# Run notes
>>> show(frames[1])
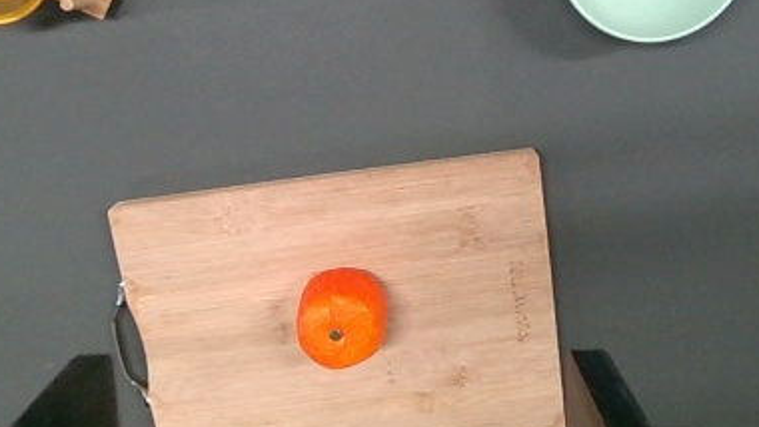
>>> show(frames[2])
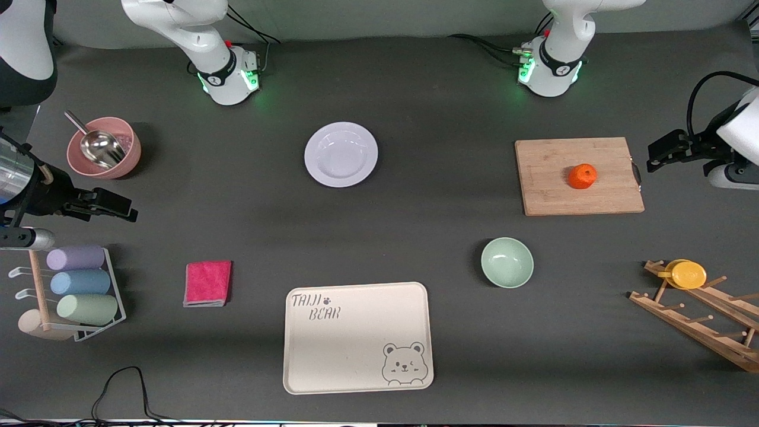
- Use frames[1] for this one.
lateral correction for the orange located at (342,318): left
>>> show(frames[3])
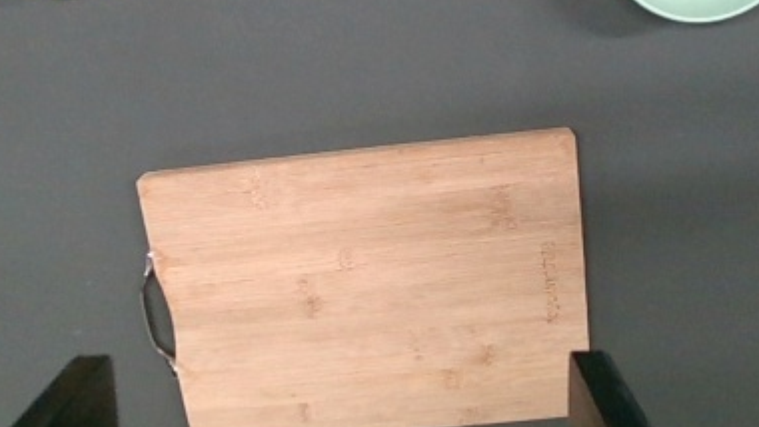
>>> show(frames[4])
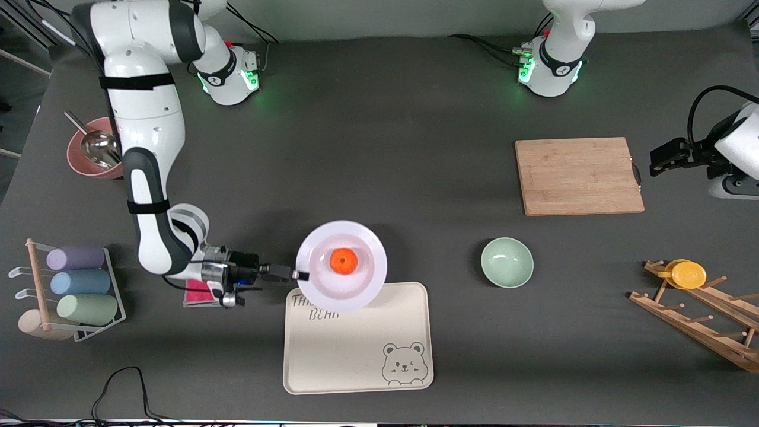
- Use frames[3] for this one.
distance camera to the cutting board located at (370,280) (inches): 23.5
